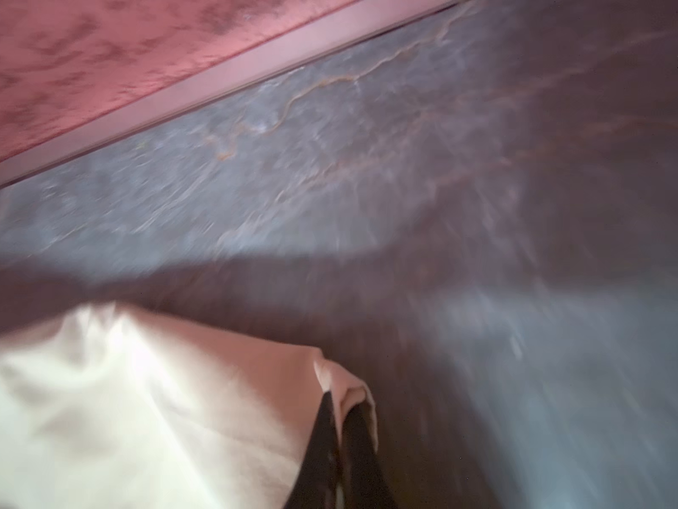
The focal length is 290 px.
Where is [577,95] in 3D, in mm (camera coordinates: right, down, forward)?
(96, -60, 115)

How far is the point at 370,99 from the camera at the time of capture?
142 mm

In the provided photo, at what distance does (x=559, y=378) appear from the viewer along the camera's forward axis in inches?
4.67

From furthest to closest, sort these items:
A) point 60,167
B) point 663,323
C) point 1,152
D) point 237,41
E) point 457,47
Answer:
point 1,152 → point 60,167 → point 237,41 → point 457,47 → point 663,323

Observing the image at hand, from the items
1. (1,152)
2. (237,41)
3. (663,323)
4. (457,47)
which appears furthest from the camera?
(1,152)

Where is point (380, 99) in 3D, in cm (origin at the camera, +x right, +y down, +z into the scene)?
(2.1, -7.2, 14.0)

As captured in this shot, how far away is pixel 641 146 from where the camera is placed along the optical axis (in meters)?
0.11

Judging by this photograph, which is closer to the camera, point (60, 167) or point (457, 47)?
point (457, 47)

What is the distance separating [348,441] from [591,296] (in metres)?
0.11

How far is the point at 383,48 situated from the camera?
5.51 inches

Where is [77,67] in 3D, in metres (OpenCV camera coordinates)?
(-0.167, -0.112, 0.176)

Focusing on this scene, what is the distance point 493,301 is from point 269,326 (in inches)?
4.48

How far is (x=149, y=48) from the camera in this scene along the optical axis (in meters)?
0.17

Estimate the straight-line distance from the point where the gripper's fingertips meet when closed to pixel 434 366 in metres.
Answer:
0.06

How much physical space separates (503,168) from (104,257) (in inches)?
10.15

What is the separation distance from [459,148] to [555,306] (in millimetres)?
74

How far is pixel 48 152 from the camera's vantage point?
0.23 m

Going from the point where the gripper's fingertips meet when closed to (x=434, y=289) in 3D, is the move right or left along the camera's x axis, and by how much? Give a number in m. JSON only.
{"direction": "right", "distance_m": 0.047}

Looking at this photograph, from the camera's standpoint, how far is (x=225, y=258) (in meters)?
0.17

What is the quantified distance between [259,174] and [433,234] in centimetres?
10.1

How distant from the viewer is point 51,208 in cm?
22.5

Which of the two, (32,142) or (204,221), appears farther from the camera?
(32,142)

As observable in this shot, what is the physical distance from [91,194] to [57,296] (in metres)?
0.08

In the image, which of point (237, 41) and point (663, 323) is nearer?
point (663, 323)

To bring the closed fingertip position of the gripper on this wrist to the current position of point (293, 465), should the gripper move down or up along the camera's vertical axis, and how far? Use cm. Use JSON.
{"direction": "down", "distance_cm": 4.7}

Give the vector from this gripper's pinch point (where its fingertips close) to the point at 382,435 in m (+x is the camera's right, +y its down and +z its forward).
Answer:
(0.024, 0.034, 0.046)

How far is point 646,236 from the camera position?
0.358ft
